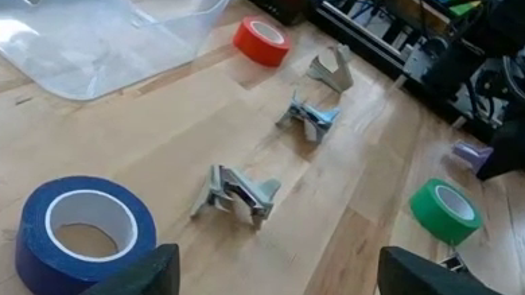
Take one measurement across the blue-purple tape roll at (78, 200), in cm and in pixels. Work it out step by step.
Real size ~ 6.5 cm
Edge pixels: (16, 264), (136, 197)
Size in the image = sqrt((136 - 16)**2 + (264 - 197)**2) = 137 px
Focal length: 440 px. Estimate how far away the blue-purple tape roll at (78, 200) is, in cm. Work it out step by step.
Depth = focal length * real size / size in the image = 440 * 6.5 / 137 = 20.9 cm
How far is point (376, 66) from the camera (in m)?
0.707
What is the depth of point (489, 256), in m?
0.418
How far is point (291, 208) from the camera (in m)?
0.330
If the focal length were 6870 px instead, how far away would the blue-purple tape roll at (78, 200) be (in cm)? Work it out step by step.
Depth = focal length * real size / size in the image = 6870 * 6.5 / 137 = 325.9 cm
